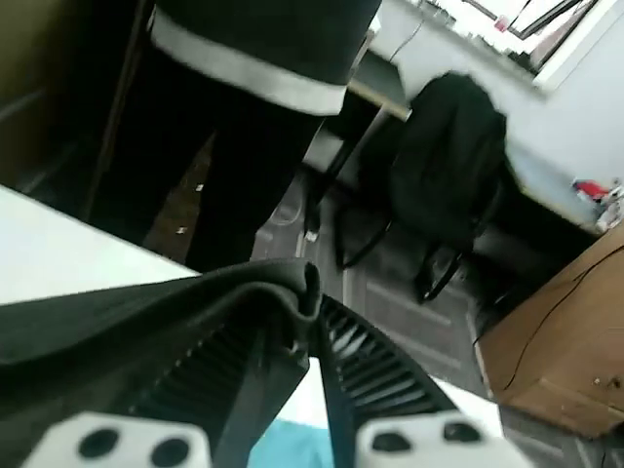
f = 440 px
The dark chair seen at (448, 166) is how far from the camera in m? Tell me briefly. Somewhere near 1.83 m.
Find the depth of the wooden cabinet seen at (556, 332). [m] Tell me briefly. Somewhere near 1.70 m.
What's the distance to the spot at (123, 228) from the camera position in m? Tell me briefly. Somewhere near 1.11 m.
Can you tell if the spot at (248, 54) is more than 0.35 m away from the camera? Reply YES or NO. YES.
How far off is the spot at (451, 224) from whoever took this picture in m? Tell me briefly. It's roughly 1.85 m from the lens.
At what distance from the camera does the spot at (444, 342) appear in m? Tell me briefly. Around 1.86 m.
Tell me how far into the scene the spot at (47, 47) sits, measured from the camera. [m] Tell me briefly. I'd say 1.40 m.
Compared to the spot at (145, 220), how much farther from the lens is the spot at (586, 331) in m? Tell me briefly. by 0.48 m
